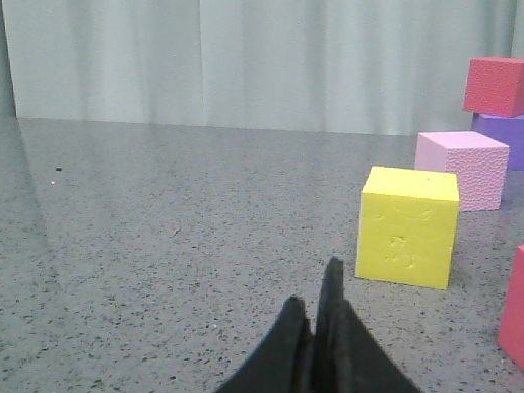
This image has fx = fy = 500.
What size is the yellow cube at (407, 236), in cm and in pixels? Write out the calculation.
Real size ≈ 8.0 cm
Opposite edges: (403, 283), (413, 170)
Size in the image = √((413 - 403)² + (283 - 170)²) = 113 px
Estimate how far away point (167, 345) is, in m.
0.26
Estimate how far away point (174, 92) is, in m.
0.74
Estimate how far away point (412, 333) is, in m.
0.28
